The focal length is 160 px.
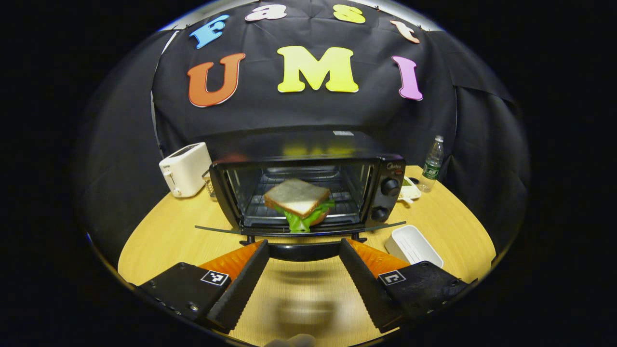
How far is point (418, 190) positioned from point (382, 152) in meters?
0.28

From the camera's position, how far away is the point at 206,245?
0.26m

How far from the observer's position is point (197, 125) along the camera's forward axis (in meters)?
0.54

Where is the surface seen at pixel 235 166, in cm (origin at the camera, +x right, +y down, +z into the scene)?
(-10.8, -1.9, 21.5)

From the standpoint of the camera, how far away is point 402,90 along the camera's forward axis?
495 mm

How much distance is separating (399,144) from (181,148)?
1107 mm

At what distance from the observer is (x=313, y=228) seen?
27.7cm

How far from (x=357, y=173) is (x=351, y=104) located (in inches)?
17.07

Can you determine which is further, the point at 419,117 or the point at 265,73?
the point at 419,117

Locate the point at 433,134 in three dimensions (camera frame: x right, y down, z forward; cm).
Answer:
(69.0, -27.0, 59.4)

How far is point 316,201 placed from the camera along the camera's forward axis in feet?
0.89

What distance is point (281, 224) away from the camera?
0.936ft

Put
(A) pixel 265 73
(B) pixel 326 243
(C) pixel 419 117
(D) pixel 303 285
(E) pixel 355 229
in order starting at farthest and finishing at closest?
1. (C) pixel 419 117
2. (A) pixel 265 73
3. (E) pixel 355 229
4. (D) pixel 303 285
5. (B) pixel 326 243

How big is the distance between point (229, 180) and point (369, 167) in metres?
0.24

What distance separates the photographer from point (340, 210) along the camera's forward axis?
303 millimetres

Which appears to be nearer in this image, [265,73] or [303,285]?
[303,285]

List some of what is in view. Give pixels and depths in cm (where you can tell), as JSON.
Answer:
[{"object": "electric oven", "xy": [308, 193], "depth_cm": 29.3}, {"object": "water bottle", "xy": [431, 163]}, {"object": "white rectangular dish", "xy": [413, 246], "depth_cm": 22.8}, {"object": "glass door", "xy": [270, 232]}, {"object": "table", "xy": [159, 241]}, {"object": "white toaster", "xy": [184, 168], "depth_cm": 37.2}]

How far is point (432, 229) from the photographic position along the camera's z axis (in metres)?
0.26
